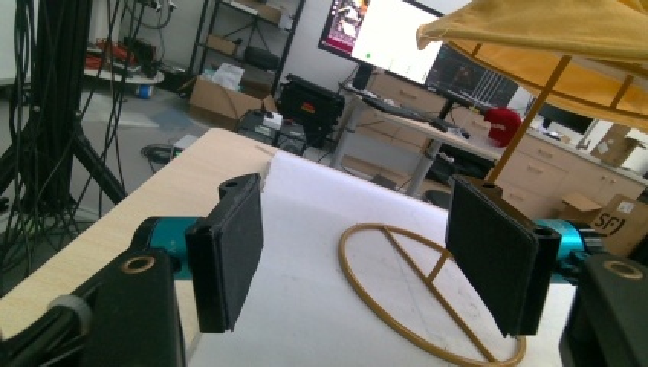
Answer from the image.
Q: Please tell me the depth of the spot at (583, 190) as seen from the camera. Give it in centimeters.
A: 297.6 centimeters
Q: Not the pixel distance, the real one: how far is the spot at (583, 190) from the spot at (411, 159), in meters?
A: 1.950 meters
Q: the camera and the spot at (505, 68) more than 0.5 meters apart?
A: nope
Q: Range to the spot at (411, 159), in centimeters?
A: 218.0 centimeters
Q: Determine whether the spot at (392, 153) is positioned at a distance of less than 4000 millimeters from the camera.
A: yep
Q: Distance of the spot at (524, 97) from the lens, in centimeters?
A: 310.0 centimeters
